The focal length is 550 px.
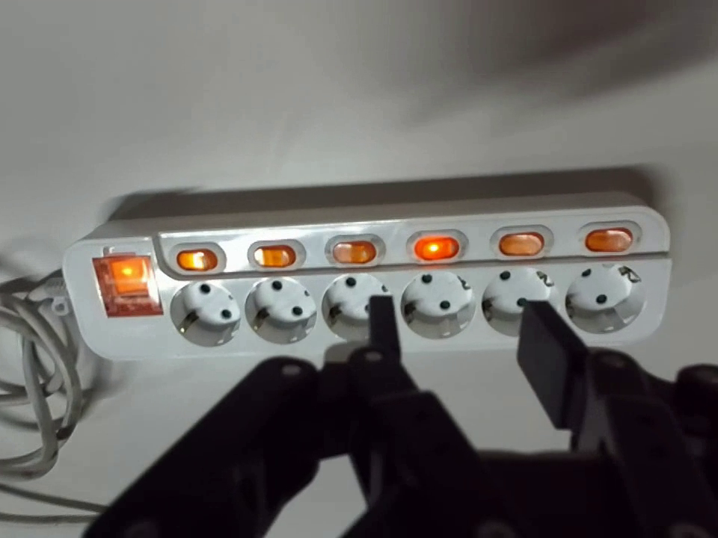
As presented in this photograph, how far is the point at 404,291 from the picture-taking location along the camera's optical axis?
289mm

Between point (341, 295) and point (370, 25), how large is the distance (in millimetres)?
140

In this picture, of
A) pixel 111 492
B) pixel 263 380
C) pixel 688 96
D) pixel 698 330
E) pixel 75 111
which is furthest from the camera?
pixel 111 492

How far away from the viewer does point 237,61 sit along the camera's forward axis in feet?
0.932

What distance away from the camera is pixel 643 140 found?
28.5cm

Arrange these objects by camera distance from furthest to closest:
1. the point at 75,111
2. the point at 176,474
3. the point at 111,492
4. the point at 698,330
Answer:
the point at 111,492, the point at 698,330, the point at 75,111, the point at 176,474

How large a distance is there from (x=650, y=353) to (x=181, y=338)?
0.909 feet

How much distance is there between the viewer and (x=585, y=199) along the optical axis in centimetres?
28.2

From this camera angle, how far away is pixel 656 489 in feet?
0.252

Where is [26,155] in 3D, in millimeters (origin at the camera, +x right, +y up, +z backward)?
(-188, 64, -311)

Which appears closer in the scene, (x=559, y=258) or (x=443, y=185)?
(x=559, y=258)

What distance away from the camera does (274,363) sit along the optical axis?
119 mm

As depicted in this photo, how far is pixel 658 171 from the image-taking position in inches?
11.43

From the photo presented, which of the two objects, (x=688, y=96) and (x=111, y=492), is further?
(x=111, y=492)

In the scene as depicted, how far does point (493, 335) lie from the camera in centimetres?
29.0

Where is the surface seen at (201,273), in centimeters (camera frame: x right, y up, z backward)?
(-8.4, -0.3, -29.4)

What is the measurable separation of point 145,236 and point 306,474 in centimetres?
20.2

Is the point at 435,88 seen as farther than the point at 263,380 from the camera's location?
Yes

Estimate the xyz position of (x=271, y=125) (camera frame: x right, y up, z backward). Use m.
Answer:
(-0.047, 0.077, -0.295)

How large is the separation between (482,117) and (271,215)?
0.123 metres

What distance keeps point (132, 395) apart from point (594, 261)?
0.988 ft

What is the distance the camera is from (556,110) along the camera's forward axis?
0.927ft

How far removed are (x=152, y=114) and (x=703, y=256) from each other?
0.314 metres
